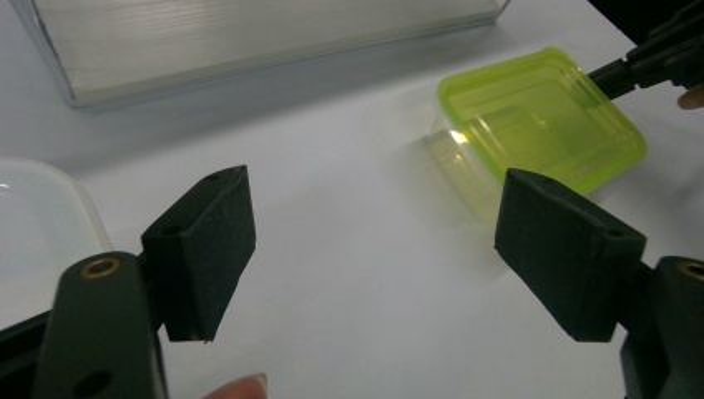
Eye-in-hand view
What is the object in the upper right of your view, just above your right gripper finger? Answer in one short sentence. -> It is a clear plastic container with a green lid.
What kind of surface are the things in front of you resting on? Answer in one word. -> Table
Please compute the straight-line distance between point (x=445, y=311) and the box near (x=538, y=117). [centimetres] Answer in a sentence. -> Measured point to point, point (x=445, y=311) and the box near (x=538, y=117) are 16.0cm apart.
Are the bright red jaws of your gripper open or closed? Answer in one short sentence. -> The jaws are open, but they are black rather than bright red.
